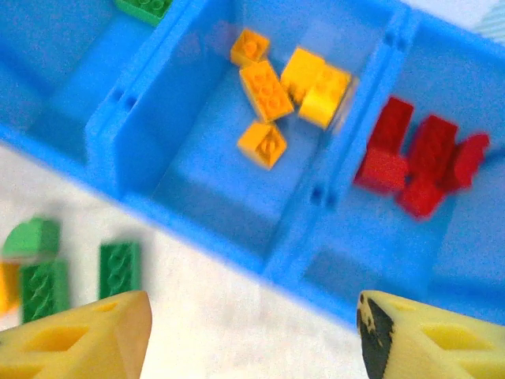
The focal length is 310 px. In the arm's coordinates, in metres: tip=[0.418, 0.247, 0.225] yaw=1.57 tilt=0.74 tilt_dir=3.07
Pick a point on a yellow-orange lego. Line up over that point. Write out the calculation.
Yellow-orange lego: at (321, 102)
Where the gripper would land: (240, 288)
Gap right in the picture ≈ 0.077 m
Gap up in the picture ≈ 0.170 m
Picture right, in the arm's axes = (cos(yaw), sin(yaw)) = (cos(1.57), sin(1.57)) = (0.001, 1.000)
Picture up, in the arm's axes = (-sin(yaw), cos(yaw)) = (-1.000, 0.001)
Move = gap right * picture right + gap up * picture up = 0.077 * (0.001, 1.000) + 0.170 * (-1.000, 0.001) = (-0.170, 0.077) m
New position = tip + move = (0.418, 0.247) + (-0.170, 0.077) = (0.248, 0.324) m
Distance to move = sqrt((-0.170)^2 + 0.077^2) = 0.187 m
Lined up before moving (within 0.02 m)? 0.187 >= 0.02, so no
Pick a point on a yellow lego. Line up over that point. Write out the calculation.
Yellow lego: at (269, 98)
Where the gripper would land: (240, 288)
Gap right in the picture ≈ 0.029 m
Gap up in the picture ≈ 0.183 m
Picture right, in the arm's axes = (cos(yaw), sin(yaw)) = (cos(1.57), sin(1.57)) = (0.001, 1.000)
Picture up, in the arm's axes = (-sin(yaw), cos(yaw)) = (-1.000, 0.001)
Move = gap right * picture right + gap up * picture up = 0.029 * (0.001, 1.000) + 0.183 * (-1.000, 0.001) = (-0.183, 0.029) m
New position = tip + move = (0.418, 0.247) + (-0.183, 0.029) = (0.235, 0.276) m
Distance to move = sqrt((-0.183)^2 + 0.029^2) = 0.185 m
Lined up before moving (within 0.02 m)? 0.185 >= 0.02, so no
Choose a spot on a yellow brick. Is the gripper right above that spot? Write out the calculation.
Yellow brick: at (249, 49)
Where the gripper would land: (240, 288)
Gap right in the picture ≈ 0.010 m
Gap up in the picture ≈ 0.242 m
Picture right, in the arm's axes = (cos(yaw), sin(yaw)) = (cos(1.57), sin(1.57)) = (0.001, 1.000)
Picture up, in the arm's axes = (-sin(yaw), cos(yaw)) = (-1.000, 0.001)
Move = gap right * picture right + gap up * picture up = 0.010 * (0.001, 1.000) + 0.242 * (-1.000, 0.001) = (-0.242, 0.010) m
New position = tip + move = (0.418, 0.247) + (-0.242, 0.010) = (0.176, 0.257) m
Distance to move = sqrt((-0.242)^2 + 0.010^2) = 0.242 m
Lined up (within 0.02 m)? 0.242 >= 0.02, so no
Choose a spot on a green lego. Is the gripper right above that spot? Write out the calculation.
Green lego: at (120, 257)
Where the gripper would land: (240, 288)
Gap right in the picture ≈ -0.108 m
Gap up in the picture ≈ 0.029 m
Picture right, in the arm's axes = (cos(yaw), sin(yaw)) = (cos(1.57), sin(1.57)) = (0.001, 1.000)
Picture up, in the arm's axes = (-sin(yaw), cos(yaw)) = (-1.000, 0.001)
Move = gap right * picture right + gap up * picture up = -0.108 * (0.001, 1.000) + 0.029 * (-1.000, 0.001) = (-0.029, -0.108) m
New position = tip + move = (0.418, 0.247) + (-0.029, -0.108) = (0.389, 0.139) m
Distance to move = sqrt((-0.029)^2 + (-0.108)^2) = 0.112 m
Lined up (within 0.02 m)? 0.112 >= 0.02, so no
